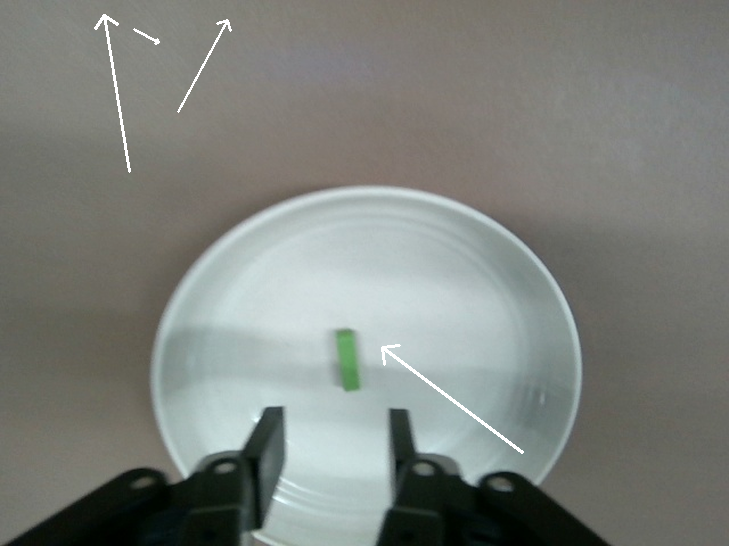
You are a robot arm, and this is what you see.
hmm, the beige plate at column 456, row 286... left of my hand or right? right
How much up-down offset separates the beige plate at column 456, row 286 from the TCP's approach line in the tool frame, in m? 0.048 m up
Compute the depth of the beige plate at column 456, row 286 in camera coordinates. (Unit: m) 0.212 m
